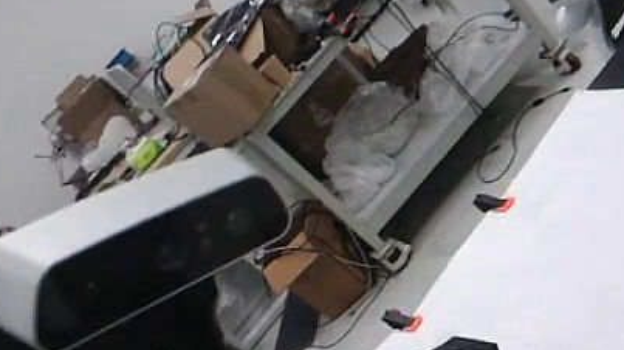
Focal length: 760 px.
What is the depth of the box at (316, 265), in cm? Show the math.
Real span: about 31.0 cm
Edge pixels: (289, 243), (356, 298)
Apparent span = sqrt((356 - 289)^2 + (298 - 243)^2) = 87 px
Depth = focal length * real span / apparent span = 760 * 31.0 / 87 = 270.8 cm
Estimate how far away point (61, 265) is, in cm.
18.0
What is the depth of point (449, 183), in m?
2.597
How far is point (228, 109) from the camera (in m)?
2.117
